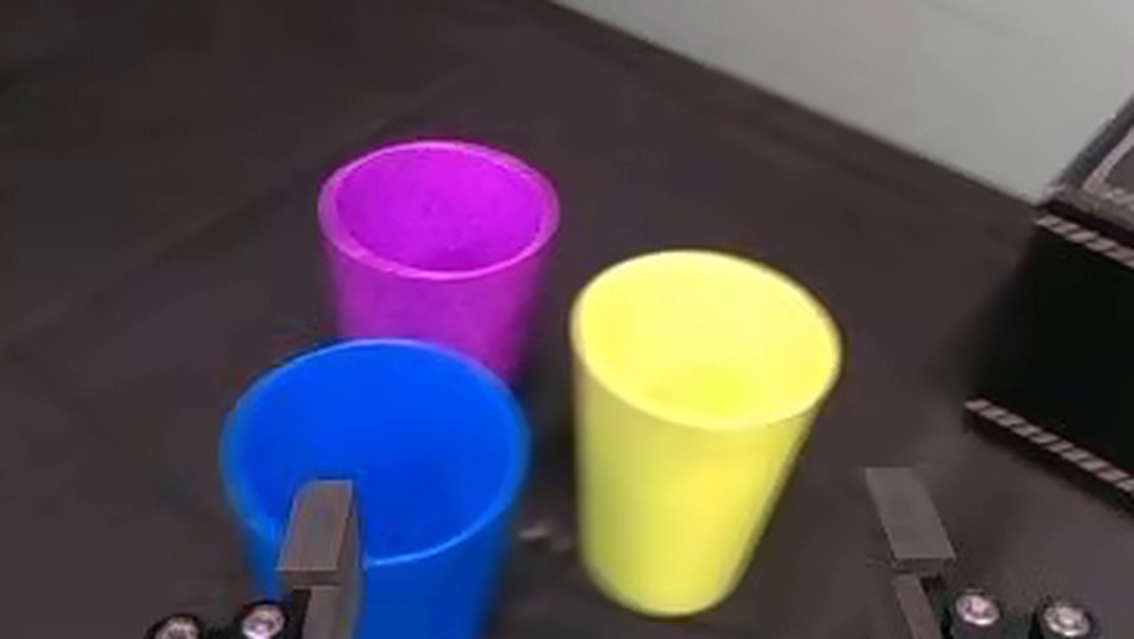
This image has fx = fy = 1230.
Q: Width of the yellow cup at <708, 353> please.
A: 5.5 cm
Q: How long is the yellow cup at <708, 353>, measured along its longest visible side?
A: 9.3 cm
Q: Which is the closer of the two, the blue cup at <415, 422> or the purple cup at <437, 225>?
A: the blue cup
